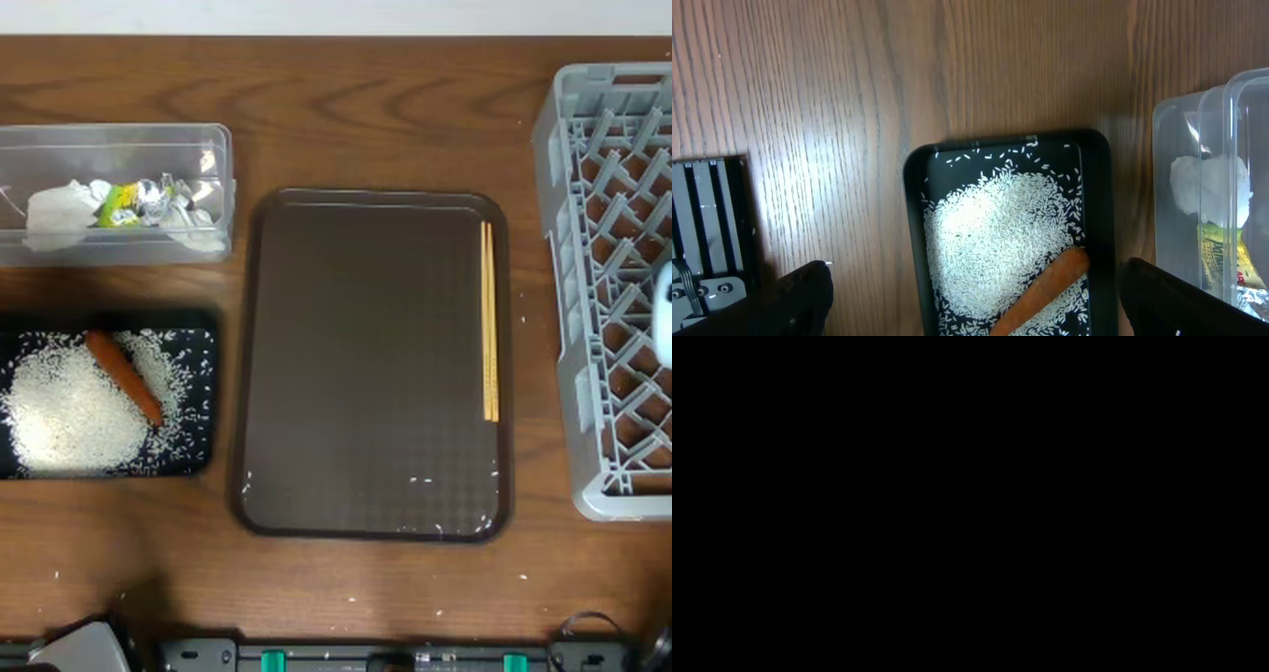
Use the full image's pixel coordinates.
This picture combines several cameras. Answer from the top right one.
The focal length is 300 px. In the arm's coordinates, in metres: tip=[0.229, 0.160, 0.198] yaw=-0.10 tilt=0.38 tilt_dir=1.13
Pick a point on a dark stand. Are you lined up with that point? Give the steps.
Dark stand: at (710, 233)
Going straight down, the gripper lands at: (944, 181)
Offset right in the image ≈ -0.206 m
Offset up in the image ≈ -0.044 m
Image right, in the arm's axes = (cos(yaw), sin(yaw)) = (cos(-0.10), sin(-0.10)) = (0.995, -0.100)
Image up, in the arm's axes = (-sin(yaw), cos(yaw)) = (0.100, 0.995)
Move = offset right × image right + offset up × image up = -0.206 × (0.995, -0.100) + (-0.044) × (0.100, 0.995) = (-0.209, -0.023) m
New position = tip + move = (0.229, 0.160) + (-0.209, -0.023) = (0.020, 0.137) m
Length of the move = √((-0.209)² + (-0.023)²) = 0.210 m
Lined up (within 0.02 m)? 0.210 ≥ 0.02, so no
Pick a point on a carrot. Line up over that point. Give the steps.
Carrot: at (1045, 288)
Going straight down, the gripper lands at: (944, 181)
Offset right in the image ≈ 0.100 m
Offset up in the image ≈ -0.106 m
Image right, in the arm's axes = (cos(yaw), sin(yaw)) = (cos(-0.10), sin(-0.10)) = (0.995, -0.100)
Image up, in the arm's axes = (-sin(yaw), cos(yaw)) = (0.100, 0.995)
Move = offset right × image right + offset up × image up = 0.100 × (0.995, -0.100) + (-0.106) × (0.100, 0.995) = (0.089, -0.115) m
New position = tip + move = (0.229, 0.160) + (0.089, -0.115) = (0.318, 0.045) m
Length of the move = √(0.089² + (-0.115)²) = 0.145 m
Lined up already (within 0.02 m)? 0.145 ≥ 0.02, so no
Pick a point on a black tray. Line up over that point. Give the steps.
Black tray: at (912, 233)
Going straight down, the gripper lands at: (944, 181)
Offset right in the image ≈ -0.031 m
Offset up in the image ≈ -0.051 m
Image right, in the arm's axes = (cos(yaw), sin(yaw)) = (cos(-0.10), sin(-0.10)) = (0.995, -0.100)
Image up, in the arm's axes = (-sin(yaw), cos(yaw)) = (0.100, 0.995)
Move = offset right × image right + offset up × image up = -0.031 × (0.995, -0.100) + (-0.051) × (0.100, 0.995) = (-0.036, -0.048) m
New position = tip + move = (0.229, 0.160) + (-0.036, -0.048) = (0.193, 0.112) m
Length of the move = √((-0.036)² + (-0.048)²) = 0.060 m
Lined up already (within 0.02 m)? 0.060 ≥ 0.02, so no
